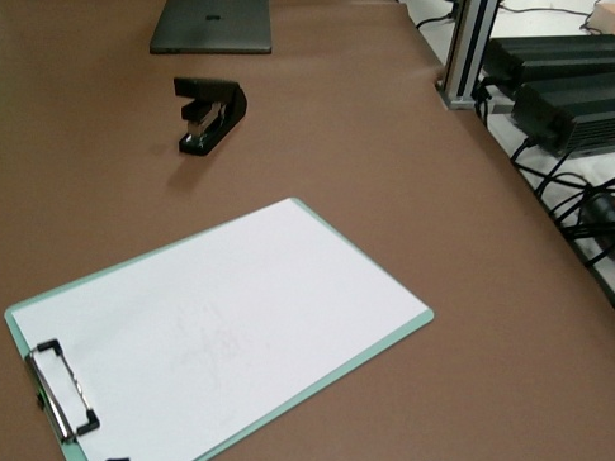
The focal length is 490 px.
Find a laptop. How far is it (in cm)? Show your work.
Position in the image: (207, 22)
Edges: (157, 23), (269, 22)
Apparent span = √((269 - 157)² + (23 - 22)²) = 112 px
True span ≈ 21.1 cm
Distance from the camera = focal length · true span / apparent span = 490 · 21.1 / 112 = 92.3 cm
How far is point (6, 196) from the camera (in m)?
0.534
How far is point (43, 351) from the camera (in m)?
0.386
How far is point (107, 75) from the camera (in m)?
0.770
